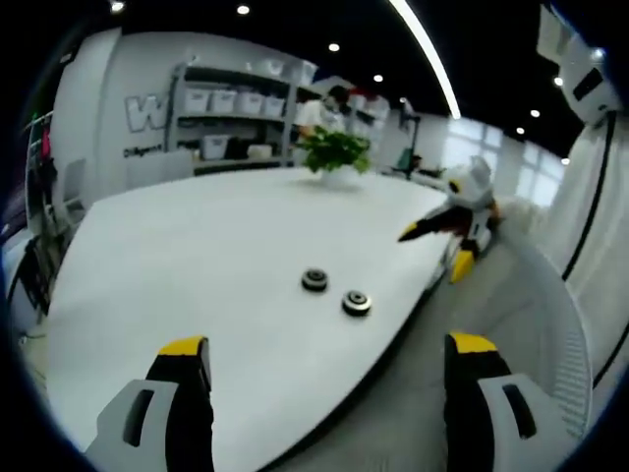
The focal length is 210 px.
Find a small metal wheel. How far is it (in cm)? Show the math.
Pixel: (357, 304)
Edges: (342, 303), (371, 303)
Apparent size = 371 - 342 = 29 px
True size ≈ 4.2 cm
Distance = focal length × true size / apparent size = 210 × 4.2 / 29 = 30.4 cm
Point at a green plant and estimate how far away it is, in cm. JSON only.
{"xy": [330, 149], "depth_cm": 89.7}
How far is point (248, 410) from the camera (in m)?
0.144
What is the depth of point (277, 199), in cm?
74.4
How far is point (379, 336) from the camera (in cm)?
25.7
